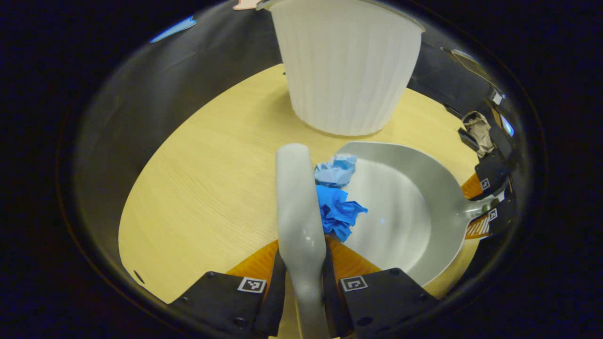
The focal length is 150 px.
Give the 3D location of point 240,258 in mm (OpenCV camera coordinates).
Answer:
(-77, 126, 147)

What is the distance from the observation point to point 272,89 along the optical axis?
36.3cm

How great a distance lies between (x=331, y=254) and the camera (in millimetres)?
105

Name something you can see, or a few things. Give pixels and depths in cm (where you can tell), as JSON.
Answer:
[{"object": "round wooden table", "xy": [202, 188], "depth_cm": 20.4}, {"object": "grey dustpan", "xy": [400, 212]}, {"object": "white ribbed garbage bin", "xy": [348, 66]}, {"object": "grey broom", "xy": [297, 197], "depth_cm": 12.3}]

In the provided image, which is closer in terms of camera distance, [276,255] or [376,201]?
[276,255]

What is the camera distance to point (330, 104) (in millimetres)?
188

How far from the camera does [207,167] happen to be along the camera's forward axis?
22.5 centimetres

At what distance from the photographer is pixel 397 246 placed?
5.34 inches

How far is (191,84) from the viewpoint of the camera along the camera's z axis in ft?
0.989

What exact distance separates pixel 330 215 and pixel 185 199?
234 millimetres

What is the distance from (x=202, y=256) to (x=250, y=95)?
43.9 centimetres

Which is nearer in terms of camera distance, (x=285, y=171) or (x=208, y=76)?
(x=285, y=171)

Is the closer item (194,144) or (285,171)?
(285,171)

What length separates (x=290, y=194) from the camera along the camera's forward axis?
0.125m

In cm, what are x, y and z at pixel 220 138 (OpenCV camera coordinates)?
(-16.4, -7.4, 26.3)

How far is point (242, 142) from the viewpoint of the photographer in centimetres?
24.9

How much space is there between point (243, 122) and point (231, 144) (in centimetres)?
7.1

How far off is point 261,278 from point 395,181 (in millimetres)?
209
